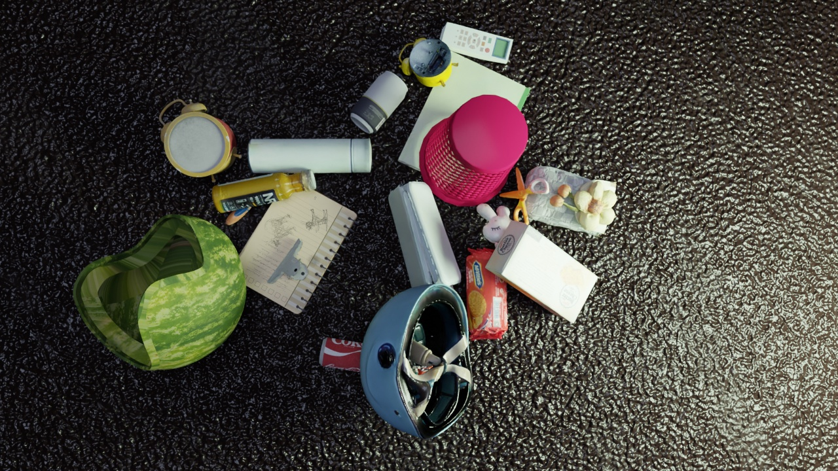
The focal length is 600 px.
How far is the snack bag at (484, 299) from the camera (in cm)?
113.9
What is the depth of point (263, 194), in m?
1.099
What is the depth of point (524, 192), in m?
1.129
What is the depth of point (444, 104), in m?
1.199
